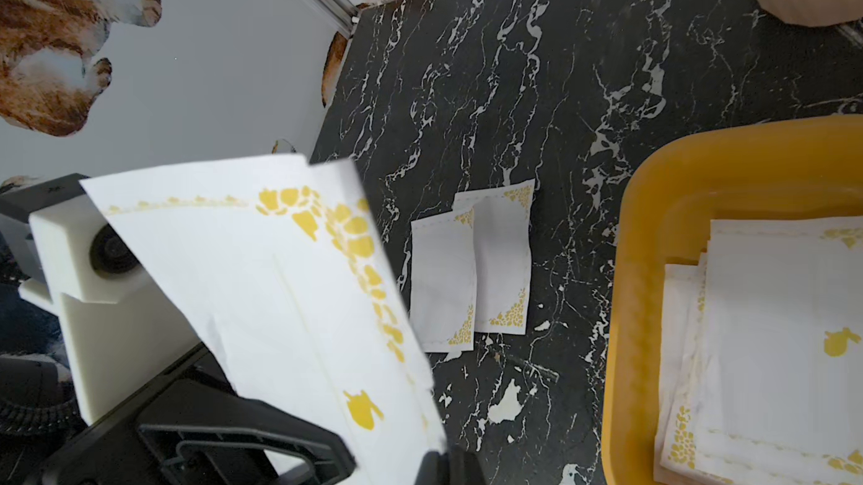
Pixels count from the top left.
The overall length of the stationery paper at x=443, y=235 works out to 143 millimeters.
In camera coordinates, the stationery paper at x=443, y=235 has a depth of 466 millimeters.
